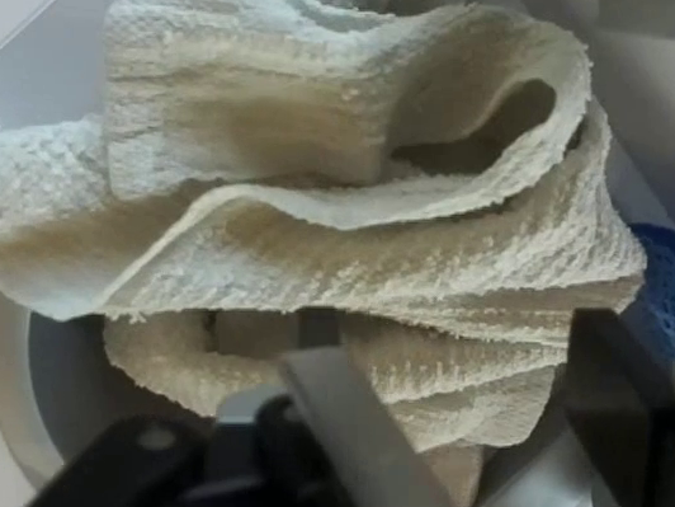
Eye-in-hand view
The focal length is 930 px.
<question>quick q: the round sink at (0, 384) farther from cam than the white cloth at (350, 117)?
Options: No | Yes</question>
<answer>Yes</answer>
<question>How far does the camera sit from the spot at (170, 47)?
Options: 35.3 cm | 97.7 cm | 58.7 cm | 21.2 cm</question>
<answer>21.2 cm</answer>
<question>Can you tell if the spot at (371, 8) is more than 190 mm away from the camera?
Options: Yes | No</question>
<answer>Yes</answer>
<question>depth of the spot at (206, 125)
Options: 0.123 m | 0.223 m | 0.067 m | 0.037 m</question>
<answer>0.223 m</answer>
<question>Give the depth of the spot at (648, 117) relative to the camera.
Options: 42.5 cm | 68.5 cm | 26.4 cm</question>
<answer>26.4 cm</answer>
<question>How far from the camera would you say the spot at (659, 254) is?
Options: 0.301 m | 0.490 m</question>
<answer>0.301 m</answer>
